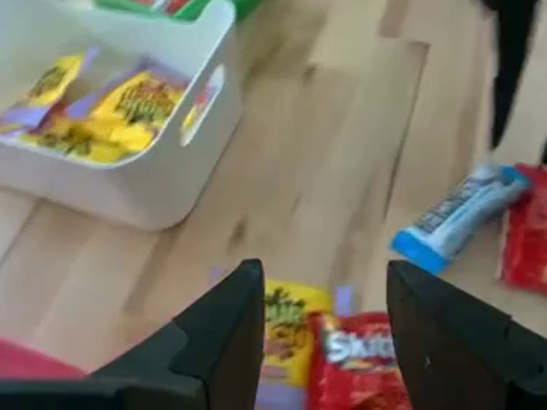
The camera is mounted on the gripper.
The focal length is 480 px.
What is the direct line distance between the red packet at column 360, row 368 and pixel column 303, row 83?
21.7 centimeters.
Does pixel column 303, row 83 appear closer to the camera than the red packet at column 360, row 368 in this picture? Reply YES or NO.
NO.
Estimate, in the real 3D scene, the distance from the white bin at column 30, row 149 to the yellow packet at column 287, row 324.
15.9 centimeters.
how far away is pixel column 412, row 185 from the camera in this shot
30.1 centimeters.
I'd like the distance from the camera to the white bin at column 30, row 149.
24.4 centimeters.
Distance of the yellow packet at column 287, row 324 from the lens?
24.7 centimeters.
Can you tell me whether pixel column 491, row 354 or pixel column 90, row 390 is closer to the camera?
Pixel column 90, row 390.
